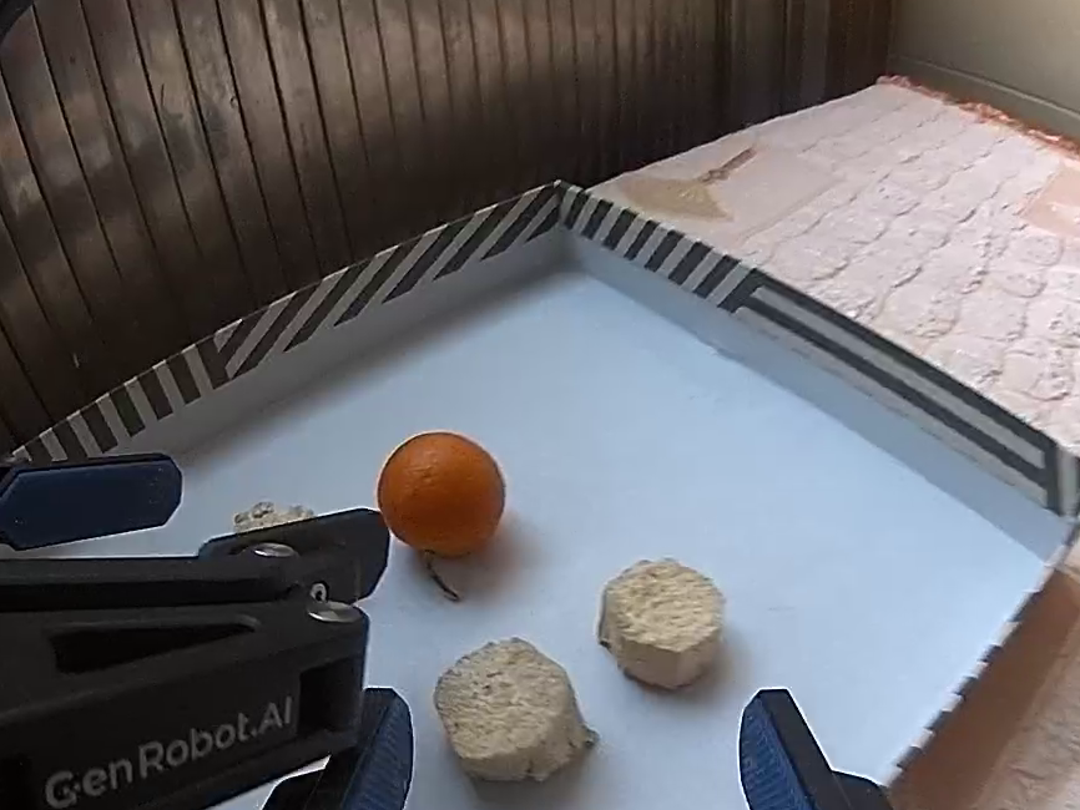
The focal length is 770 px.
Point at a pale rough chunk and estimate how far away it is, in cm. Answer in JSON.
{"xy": [505, 700], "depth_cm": 15.6}
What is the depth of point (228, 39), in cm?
29.7
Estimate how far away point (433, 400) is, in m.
0.25
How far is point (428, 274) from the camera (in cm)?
26.9
